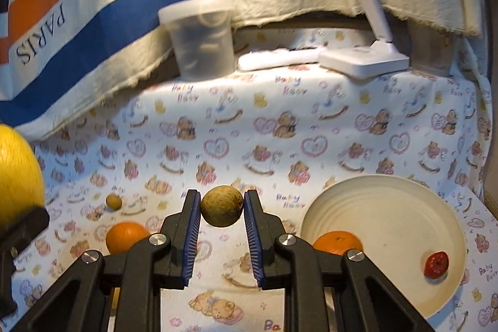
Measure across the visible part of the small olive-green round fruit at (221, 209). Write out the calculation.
Real size ≈ 2.3 cm
Edges: (221, 185), (221, 227)
Size in the image = 227 - 185 = 42 px
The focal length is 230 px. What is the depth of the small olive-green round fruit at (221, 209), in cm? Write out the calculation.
Depth = focal length × real size / size in the image = 230 × 2.3 / 42 = 12.6 cm
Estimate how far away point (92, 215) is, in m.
0.287
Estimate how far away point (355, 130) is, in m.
0.257
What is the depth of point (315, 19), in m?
0.312
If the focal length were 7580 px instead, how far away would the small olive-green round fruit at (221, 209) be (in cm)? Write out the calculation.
Depth = focal length × real size / size in the image = 7580 × 2.3 / 42 = 415.1 cm
